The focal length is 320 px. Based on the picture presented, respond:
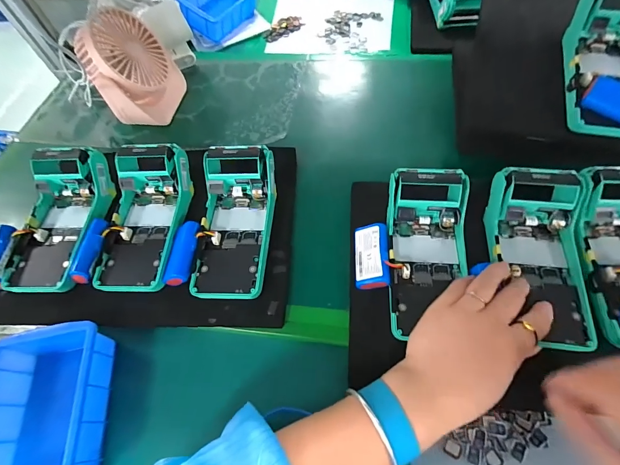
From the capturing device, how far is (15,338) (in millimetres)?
316

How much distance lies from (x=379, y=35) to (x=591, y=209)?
47.4 centimetres

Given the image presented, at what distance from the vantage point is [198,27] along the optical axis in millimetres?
628

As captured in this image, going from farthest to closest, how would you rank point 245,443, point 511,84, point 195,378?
point 511,84, point 195,378, point 245,443

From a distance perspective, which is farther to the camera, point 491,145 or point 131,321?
point 491,145

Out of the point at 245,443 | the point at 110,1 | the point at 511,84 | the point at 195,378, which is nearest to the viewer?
the point at 245,443

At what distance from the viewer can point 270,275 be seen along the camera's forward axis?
35.6 cm

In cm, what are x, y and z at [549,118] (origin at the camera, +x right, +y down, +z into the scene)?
(31.7, -15.1, 42.2)

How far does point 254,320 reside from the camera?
0.334 meters

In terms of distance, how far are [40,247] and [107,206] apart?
0.082 meters

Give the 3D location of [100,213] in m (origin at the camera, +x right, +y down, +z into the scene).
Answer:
(-0.250, -0.022, 0.393)

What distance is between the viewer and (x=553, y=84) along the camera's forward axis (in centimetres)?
41.4

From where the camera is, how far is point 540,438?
0.906 feet

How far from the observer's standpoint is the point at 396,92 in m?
0.500

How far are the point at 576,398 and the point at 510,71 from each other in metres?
0.403

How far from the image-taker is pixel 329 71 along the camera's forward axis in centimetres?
54.0

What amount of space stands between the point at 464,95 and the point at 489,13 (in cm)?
10.6

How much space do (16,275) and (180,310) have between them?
188mm

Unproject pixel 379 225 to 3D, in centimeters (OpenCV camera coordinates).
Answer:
(7.5, -0.7, 34.5)

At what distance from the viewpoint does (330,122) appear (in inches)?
19.30

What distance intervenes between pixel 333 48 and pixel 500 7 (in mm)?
273

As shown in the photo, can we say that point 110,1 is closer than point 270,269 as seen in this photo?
No

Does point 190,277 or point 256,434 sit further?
point 190,277
